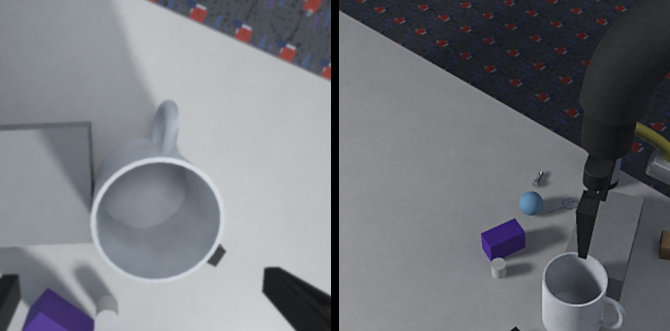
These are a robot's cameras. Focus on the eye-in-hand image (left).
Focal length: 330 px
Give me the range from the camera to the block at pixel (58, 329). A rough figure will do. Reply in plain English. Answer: Relative to the camera, the block at pixel (58, 329) sits at a depth of 296 mm.
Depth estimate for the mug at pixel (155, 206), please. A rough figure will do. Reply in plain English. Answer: The camera depth at the mug at pixel (155, 206) is 328 mm.
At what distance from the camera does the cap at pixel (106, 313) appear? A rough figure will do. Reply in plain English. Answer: The estimated depth of the cap at pixel (106, 313) from the camera is 319 mm.
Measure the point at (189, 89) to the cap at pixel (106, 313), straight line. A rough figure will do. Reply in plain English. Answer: The point at (189, 89) and the cap at pixel (106, 313) sit about 230 mm from each other.
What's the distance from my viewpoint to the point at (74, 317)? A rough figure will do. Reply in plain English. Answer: The camera depth at the point at (74, 317) is 323 mm.
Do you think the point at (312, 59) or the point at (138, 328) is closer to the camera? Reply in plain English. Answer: For the point at (312, 59) versus the point at (138, 328), closer to the camera is the point at (138, 328).
